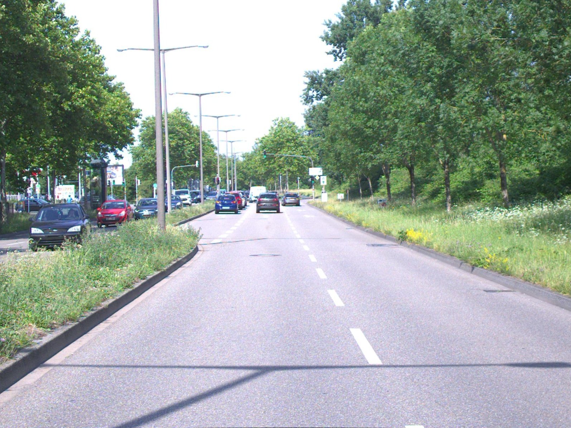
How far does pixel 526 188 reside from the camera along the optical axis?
50294 millimetres

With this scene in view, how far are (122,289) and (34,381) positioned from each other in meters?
7.27

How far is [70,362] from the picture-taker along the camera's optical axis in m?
11.4

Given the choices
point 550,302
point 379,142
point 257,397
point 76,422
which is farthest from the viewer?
point 379,142

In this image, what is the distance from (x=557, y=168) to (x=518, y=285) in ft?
101

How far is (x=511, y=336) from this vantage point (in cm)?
1369

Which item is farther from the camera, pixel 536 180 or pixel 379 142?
pixel 379 142

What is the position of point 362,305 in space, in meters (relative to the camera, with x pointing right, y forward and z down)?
(1.10, 17.52, 1.30)

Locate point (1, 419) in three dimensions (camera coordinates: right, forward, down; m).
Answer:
(-1.96, 8.44, 1.41)

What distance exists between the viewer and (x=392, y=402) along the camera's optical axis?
360 inches

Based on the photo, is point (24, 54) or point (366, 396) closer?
point (366, 396)

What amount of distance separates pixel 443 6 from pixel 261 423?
36178mm

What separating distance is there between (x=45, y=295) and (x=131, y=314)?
1.54 meters

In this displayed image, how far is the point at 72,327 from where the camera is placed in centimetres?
1296

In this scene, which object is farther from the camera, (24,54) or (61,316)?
(24,54)

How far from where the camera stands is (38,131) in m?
69.6

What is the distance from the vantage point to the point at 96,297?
47.2ft

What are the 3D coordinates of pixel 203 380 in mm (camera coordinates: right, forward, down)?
(-687, 10296, 1393)

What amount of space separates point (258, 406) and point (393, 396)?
1164 mm

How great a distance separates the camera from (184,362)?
11.4 m

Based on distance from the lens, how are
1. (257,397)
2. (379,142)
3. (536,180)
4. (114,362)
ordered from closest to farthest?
(257,397) → (114,362) → (536,180) → (379,142)

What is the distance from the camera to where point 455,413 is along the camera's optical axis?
8769 mm

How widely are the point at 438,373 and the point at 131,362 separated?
2839 millimetres
